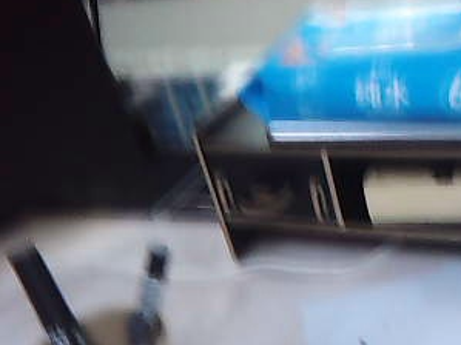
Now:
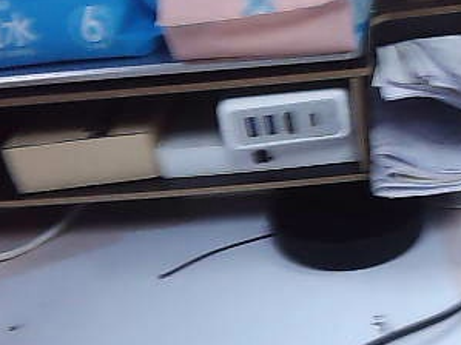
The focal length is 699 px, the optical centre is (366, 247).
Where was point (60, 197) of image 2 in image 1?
[402, 231]
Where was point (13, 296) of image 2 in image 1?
[358, 311]
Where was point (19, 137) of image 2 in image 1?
[376, 176]
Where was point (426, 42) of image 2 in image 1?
out of view
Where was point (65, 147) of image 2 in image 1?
[414, 190]
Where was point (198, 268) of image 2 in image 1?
out of view
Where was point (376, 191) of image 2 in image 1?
out of view
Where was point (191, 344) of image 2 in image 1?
out of view
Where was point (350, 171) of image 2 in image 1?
out of view
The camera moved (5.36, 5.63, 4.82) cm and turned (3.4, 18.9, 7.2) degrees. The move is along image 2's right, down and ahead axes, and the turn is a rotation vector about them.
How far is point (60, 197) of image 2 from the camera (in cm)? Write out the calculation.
Match in image 1: (402, 231)
Lens distortion: small
Corrected for the turn = (402, 231) rotated by (-3.4, -18.9, -7.2) degrees = (167, 283)
Shift in x = 167 − 60 = 107 px
Pixels from centre = 167 − 366 = -199 px
Depth = (focal length × move right − pixels from centre × move ahead) ÷ shift = (699 × 5.36 − (-199) × 4.82) ÷ 107 = (3746.64 − (-959.18)) ÷ 107 = 4705.82 ÷ 107 = 44.0 cm
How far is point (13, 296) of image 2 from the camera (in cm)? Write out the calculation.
Match in image 1: (358, 311)
Lens distortion: small
Corrected for the turn = (358, 311) rotated by (-3.4, -18.9, -7.2) degrees = (129, 374)
Shift in x = 129 − 13 = 116 px
Pixels from centre = 129 − 366 = -237 px
Depth = (focal length × move right − pixels from centre × move ahead) ÷ shift = (699 × 5.36 − (-237) × 4.82) ÷ 116 = (3746.64 − (-1142.34)) ÷ 116 = 4888.98 ÷ 116 = 42.1 cm
